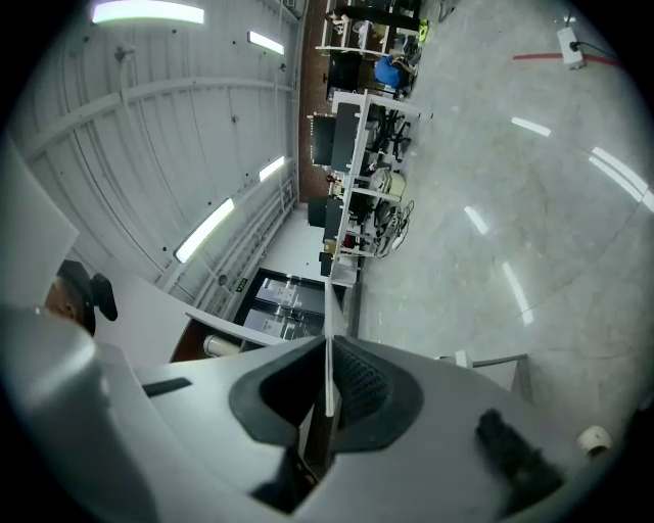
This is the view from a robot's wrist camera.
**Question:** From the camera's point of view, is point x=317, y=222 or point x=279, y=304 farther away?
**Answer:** Point x=279, y=304.

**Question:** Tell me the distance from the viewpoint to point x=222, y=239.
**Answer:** 2.57 m.

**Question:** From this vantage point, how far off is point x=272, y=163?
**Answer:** 2.98 m.

